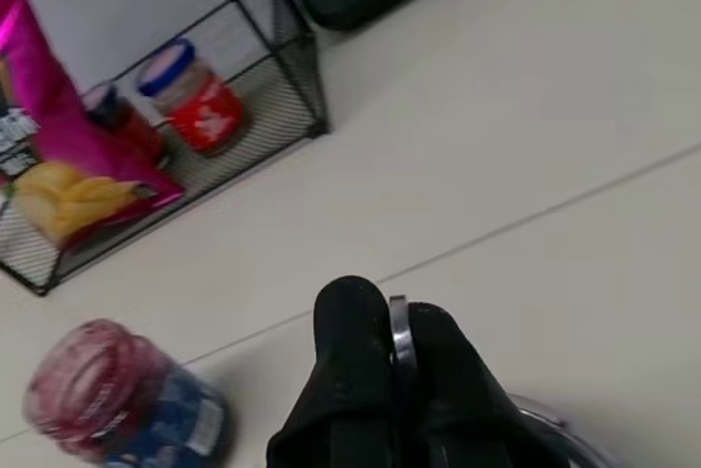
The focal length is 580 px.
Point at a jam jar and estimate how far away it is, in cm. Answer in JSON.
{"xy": [117, 403], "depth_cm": 23.4}
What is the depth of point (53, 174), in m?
0.43
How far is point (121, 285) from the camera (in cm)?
43.7
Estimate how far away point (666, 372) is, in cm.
18.8
